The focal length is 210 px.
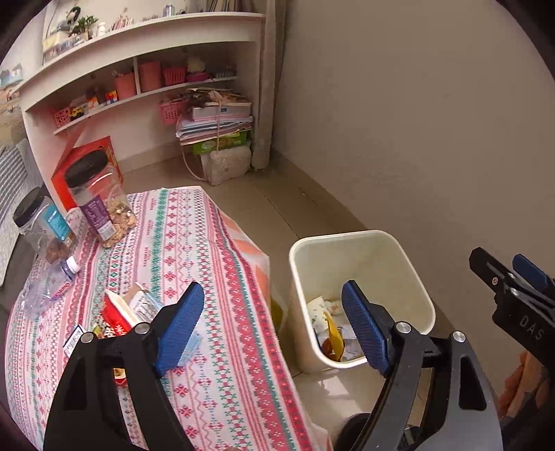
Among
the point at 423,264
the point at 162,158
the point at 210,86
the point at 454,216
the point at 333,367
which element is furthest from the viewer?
the point at 162,158

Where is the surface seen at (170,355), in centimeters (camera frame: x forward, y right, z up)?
(6.6, -4.0, -4.9)

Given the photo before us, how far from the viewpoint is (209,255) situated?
13.09 inches

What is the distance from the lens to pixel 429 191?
418 mm

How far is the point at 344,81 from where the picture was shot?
0.52 meters

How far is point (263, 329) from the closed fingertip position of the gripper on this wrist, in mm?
158

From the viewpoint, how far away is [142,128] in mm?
927

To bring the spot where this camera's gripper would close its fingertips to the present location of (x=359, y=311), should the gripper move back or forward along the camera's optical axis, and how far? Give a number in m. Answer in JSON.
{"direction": "back", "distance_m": 0.044}

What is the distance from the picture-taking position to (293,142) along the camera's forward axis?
86.9 centimetres

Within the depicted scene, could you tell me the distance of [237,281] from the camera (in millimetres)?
308

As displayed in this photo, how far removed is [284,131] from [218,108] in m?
0.32

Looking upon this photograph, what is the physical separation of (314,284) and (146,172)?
1.07 meters

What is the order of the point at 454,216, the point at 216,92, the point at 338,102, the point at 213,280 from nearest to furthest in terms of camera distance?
the point at 213,280, the point at 454,216, the point at 338,102, the point at 216,92

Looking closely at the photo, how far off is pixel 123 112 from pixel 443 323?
1616 mm

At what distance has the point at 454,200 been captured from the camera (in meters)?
0.36

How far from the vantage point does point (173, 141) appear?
3.530 ft

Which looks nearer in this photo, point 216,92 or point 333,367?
point 333,367

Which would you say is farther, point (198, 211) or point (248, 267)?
point (198, 211)

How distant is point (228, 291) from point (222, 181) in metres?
0.72

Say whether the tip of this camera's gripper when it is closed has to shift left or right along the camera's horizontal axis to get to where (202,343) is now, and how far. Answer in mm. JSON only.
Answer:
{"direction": "left", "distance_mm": 90}

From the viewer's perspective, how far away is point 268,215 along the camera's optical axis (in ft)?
2.64

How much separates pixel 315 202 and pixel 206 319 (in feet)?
2.26

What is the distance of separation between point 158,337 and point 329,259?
375 mm

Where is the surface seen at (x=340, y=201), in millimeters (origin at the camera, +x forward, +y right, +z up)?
(737, 239, 102)

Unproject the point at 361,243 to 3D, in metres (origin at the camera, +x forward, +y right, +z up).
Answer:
(0.393, 0.172, -0.026)

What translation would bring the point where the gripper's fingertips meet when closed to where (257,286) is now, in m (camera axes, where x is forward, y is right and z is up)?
(0.180, -0.023, -0.049)

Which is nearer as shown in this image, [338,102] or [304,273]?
[304,273]
